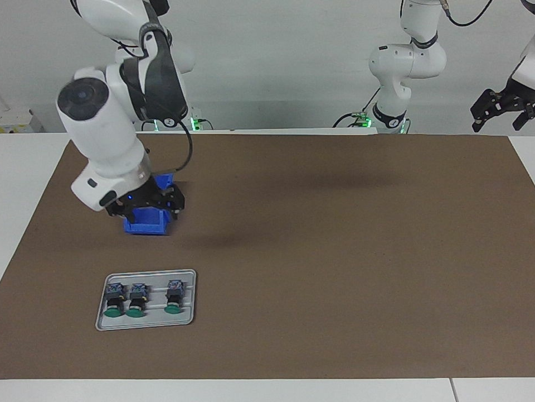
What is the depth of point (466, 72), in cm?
178.4
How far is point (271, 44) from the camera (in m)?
1.62
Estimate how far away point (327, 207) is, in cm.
106.1
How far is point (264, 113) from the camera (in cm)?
195.9
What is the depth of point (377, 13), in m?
1.52
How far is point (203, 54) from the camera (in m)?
1.65
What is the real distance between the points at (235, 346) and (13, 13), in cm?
166.0
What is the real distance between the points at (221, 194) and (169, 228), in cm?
19.0
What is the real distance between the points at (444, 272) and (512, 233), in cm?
27.5
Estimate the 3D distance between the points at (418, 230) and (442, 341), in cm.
31.3
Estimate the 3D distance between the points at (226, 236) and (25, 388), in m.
0.57
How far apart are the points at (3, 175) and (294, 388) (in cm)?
110.5
